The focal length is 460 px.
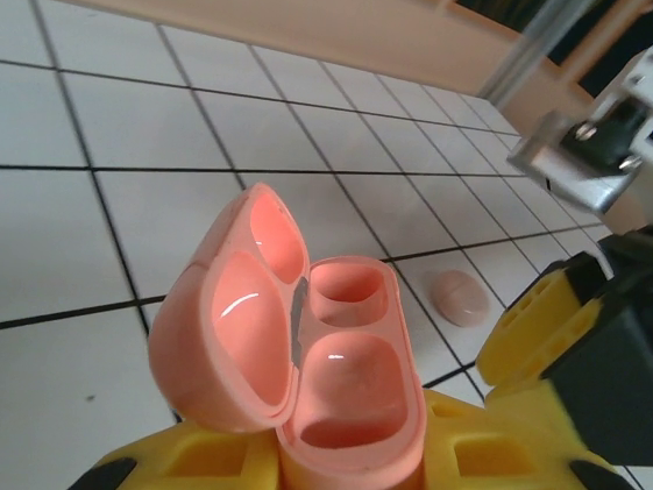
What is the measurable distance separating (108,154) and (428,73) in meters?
0.589

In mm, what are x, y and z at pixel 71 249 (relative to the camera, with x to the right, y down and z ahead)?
(-134, 2, 246)

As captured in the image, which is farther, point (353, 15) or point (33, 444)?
point (353, 15)

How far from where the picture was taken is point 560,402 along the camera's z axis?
0.516 feet

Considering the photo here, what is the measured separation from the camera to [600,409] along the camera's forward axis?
0.504 feet

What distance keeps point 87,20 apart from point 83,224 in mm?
228

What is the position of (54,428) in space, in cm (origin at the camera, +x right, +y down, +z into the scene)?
(-11.1, 7.5, 19.0)

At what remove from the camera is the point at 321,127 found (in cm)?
46.0

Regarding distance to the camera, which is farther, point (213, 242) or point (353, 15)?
point (353, 15)

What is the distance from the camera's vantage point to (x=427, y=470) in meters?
0.060

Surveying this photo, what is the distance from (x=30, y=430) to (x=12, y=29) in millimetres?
294

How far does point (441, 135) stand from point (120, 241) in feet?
1.497

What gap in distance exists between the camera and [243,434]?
70 mm

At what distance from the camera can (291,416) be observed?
0.222 feet

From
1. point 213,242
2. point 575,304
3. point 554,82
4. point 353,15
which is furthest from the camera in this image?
point 554,82

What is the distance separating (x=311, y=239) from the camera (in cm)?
34.4

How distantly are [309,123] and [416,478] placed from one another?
0.421 meters

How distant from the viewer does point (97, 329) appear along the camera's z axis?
0.738 ft

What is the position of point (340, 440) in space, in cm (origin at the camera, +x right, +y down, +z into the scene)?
(0.2, 2.9, 6.9)

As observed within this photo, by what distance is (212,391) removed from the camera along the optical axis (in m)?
0.056

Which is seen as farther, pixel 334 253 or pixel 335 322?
pixel 334 253

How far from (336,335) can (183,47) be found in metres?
0.430

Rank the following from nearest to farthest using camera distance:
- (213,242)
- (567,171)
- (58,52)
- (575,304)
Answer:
1. (213,242)
2. (567,171)
3. (575,304)
4. (58,52)
